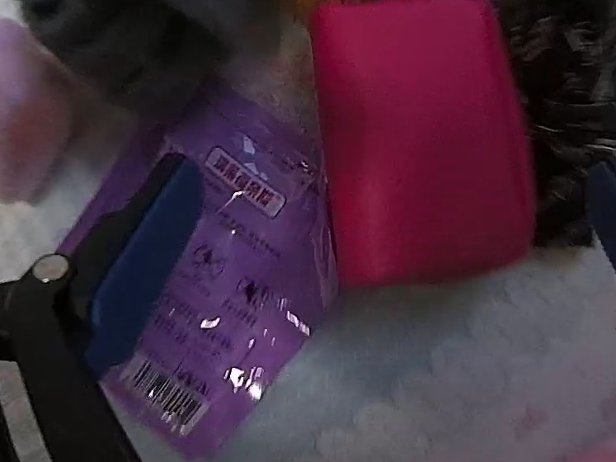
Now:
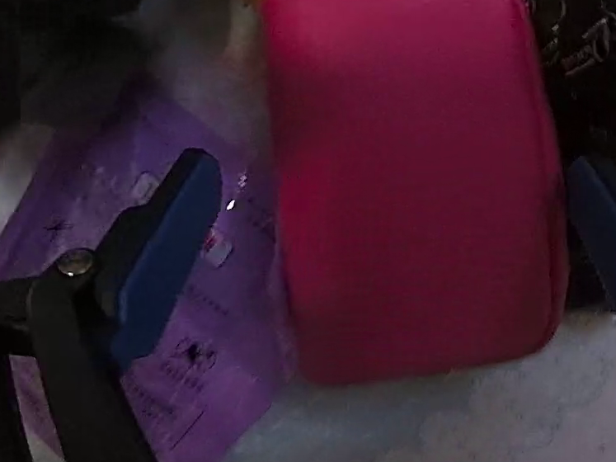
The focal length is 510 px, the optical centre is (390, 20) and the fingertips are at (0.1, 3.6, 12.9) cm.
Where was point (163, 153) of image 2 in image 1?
[230, 133]
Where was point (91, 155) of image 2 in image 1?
[170, 140]
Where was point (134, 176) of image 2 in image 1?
[206, 152]
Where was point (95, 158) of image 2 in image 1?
[174, 142]
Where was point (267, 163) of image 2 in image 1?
[312, 138]
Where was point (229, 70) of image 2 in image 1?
[280, 70]
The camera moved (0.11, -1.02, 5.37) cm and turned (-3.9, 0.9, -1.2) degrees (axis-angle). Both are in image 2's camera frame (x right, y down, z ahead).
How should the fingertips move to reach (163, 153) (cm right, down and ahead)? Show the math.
Match in image 1: (230, 133)
Lens distortion: too large to triangulate
Estimated depth ≈ 13.9 cm
Right of the camera ≈ -6.8 cm
Down from the camera ≈ 4.0 cm
Offset = (right, down, depth) − fingertips = (-6.8, 4.0, 13.9) − (0.1, 3.6, 12.9) = (-6.9, 0.4, 1.0) cm
Between the fingers? no
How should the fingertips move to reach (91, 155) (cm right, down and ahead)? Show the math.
Match in image 1: (170, 140)
Lens distortion: too large to triangulate
Estimated depth ≈ 13.5 cm
Right of the camera ≈ -9.3 cm
Down from the camera ≈ 4.2 cm
Offset = (right, down, depth) − fingertips = (-9.3, 4.2, 13.5) − (0.1, 3.6, 12.9) = (-9.4, 0.6, 0.6) cm
Between the fingers? no
